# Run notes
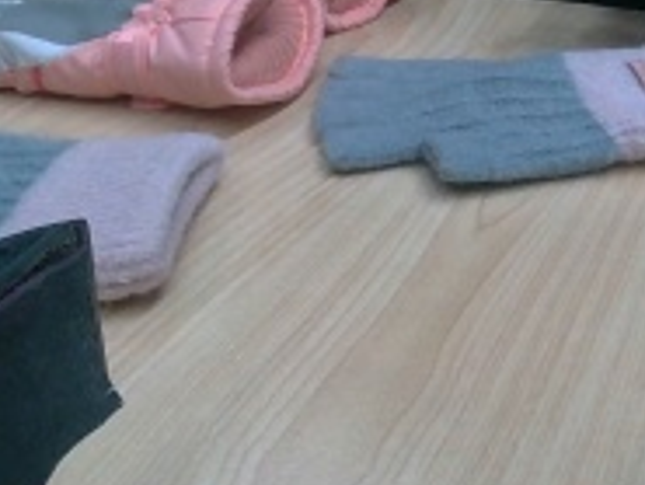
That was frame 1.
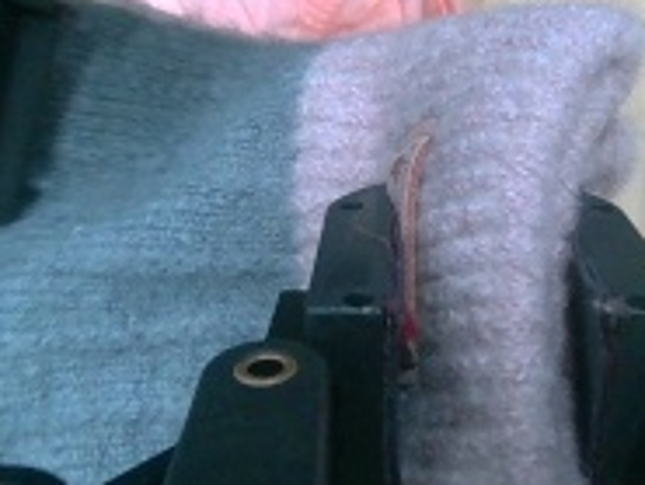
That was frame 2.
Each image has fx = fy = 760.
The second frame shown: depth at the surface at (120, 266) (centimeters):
12.6
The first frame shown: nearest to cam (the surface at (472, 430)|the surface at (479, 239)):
surface at (472, 430)
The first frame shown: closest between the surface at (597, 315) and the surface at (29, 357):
surface at (29, 357)
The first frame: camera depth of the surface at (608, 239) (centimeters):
22.5
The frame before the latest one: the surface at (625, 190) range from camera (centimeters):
24.9
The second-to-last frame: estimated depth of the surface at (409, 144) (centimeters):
27.2
